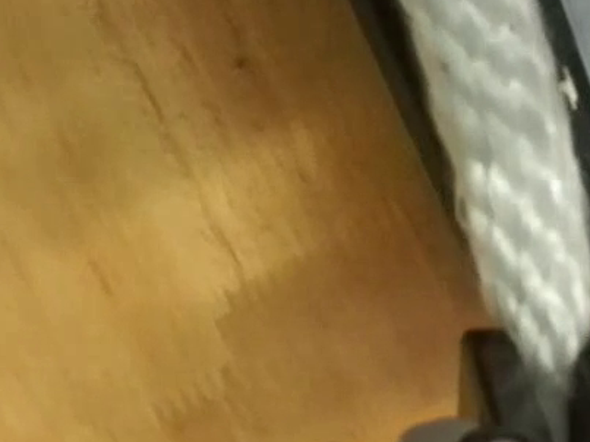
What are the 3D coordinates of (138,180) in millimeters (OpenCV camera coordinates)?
(-31, -8, 217)

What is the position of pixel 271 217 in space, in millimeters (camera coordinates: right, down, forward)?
(-5, -1, 225)

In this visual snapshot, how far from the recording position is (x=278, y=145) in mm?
221

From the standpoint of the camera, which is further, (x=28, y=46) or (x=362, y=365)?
(x=362, y=365)

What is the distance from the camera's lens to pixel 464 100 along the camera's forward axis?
0.147 meters

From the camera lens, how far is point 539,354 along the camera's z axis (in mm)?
155

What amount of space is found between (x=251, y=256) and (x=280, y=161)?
0.070 feet

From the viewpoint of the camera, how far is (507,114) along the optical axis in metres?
0.147

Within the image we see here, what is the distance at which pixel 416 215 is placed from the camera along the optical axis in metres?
0.232

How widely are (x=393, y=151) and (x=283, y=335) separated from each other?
0.047 meters

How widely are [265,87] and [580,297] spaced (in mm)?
87

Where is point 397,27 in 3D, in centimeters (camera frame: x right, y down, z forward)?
(1.5, -2.8, 15.6)

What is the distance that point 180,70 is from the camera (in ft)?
0.695

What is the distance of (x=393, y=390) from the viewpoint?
0.802 feet

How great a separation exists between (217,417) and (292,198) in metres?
0.052

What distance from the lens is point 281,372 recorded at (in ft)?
0.777

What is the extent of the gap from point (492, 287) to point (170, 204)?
85mm

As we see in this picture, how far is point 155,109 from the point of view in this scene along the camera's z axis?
213mm

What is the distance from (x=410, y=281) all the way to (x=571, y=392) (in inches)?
3.30

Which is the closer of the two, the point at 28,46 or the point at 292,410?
the point at 28,46
